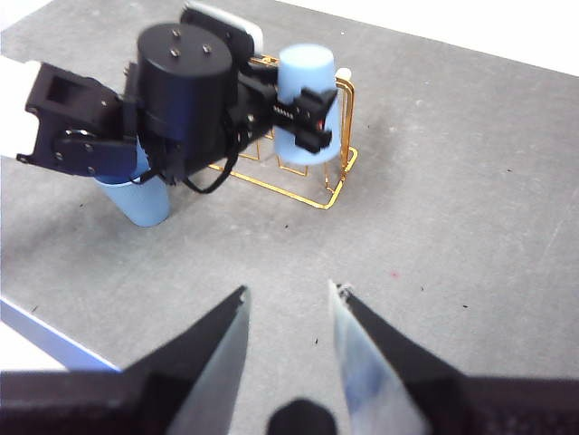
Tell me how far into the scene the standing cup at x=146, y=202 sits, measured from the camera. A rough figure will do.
0.52 m
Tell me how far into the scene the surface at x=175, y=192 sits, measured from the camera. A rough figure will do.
0.60 m
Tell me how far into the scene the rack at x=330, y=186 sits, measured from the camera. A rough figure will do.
0.60 m
